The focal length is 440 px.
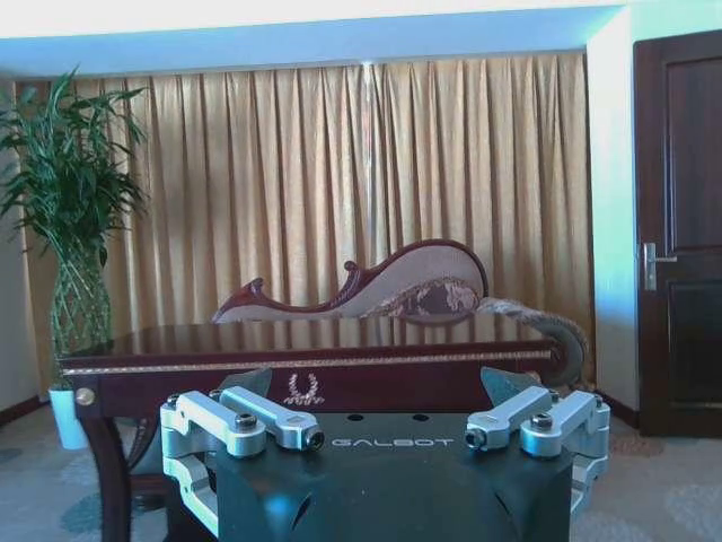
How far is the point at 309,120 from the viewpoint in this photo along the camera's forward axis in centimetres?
315.3

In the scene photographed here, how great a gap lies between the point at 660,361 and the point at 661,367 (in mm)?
30

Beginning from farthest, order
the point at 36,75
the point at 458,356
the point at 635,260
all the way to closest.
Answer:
the point at 36,75 > the point at 635,260 > the point at 458,356

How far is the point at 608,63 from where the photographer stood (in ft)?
8.196

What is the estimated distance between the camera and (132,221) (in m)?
3.191

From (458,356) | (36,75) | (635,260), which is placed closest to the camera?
(458,356)

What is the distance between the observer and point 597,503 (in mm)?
1698

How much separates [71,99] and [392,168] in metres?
2.319

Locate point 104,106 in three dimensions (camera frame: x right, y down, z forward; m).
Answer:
(-1.473, -0.978, 2.558)

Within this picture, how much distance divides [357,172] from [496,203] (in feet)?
3.393

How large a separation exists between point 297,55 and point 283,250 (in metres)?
1.293

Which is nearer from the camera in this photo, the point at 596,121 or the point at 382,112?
the point at 596,121

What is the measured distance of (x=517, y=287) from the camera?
3197mm

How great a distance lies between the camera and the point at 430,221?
3.205m

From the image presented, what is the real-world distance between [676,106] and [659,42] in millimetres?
329

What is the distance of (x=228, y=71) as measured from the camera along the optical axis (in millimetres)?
3137

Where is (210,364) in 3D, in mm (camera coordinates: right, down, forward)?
(-349, 216, 1054)

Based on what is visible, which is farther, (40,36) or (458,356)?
(40,36)

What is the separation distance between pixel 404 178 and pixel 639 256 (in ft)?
5.119

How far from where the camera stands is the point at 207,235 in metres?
3.206

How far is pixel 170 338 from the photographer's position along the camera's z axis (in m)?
1.271

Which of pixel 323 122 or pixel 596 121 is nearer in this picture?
pixel 596 121

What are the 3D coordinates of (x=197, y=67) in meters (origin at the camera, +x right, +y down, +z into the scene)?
(-1.063, -1.388, 2.943)
